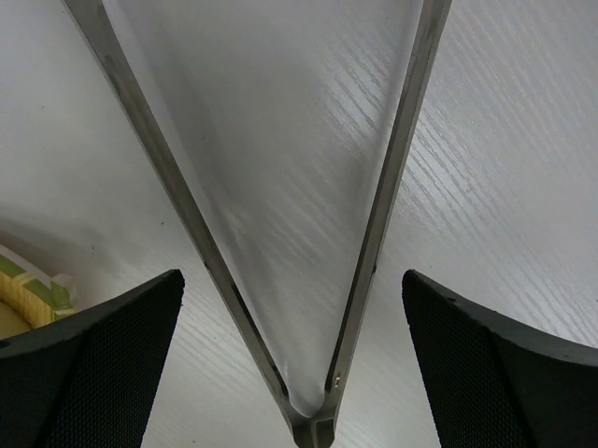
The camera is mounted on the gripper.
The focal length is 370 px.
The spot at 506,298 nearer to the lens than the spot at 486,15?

no

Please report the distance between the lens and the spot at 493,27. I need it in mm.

135

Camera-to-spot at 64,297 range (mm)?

141

